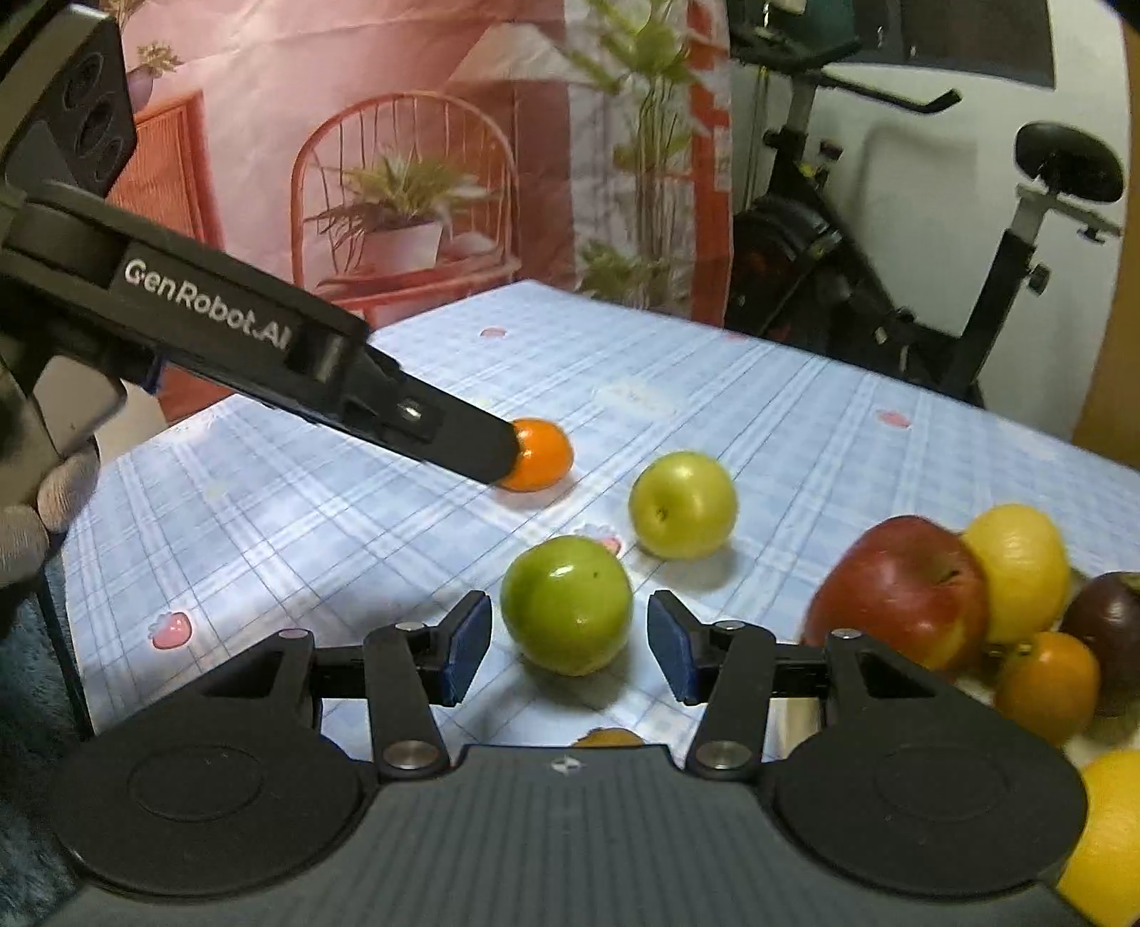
Suppose the planner mirrors the frame horizontally. Which side, right or left, holds the red apple?
a) left
b) right
a
With zero at the image's left edge, would a horizontal ruler reading at the yellow lemon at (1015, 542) exceed one at the green fruit at (568, 597)?
a) no
b) yes
b
From the camera's view, the yellow lemon is on which side of the green fruit at (568, 597): left or right?
a) left
b) right
b
Moving sideways at a steady speed, the red apple would exit the picture quickest by heading which way, right or left?
a) right
b) left
a
